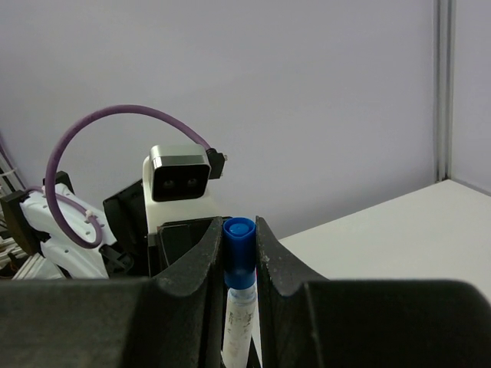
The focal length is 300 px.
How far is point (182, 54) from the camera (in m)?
0.618
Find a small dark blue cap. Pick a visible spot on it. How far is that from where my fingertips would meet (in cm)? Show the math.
Where the fingertips would meet: at (240, 226), depth ≈ 14.9 cm
Small dark blue cap: at (239, 229), depth ≈ 12.9 cm
Ahead = object depth − fingertip depth = 12.9 − 14.9 = -2.0 cm
Right of the fingertips ≈ 0.0 cm
Down from the fingertips ≈ -0.1 cm
Total distance = √(ahead² + right² + down²) = √((-2.0)² + 0.0² + (-0.1)²) = 2.0 cm
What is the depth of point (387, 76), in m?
0.717
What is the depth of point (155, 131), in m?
0.664
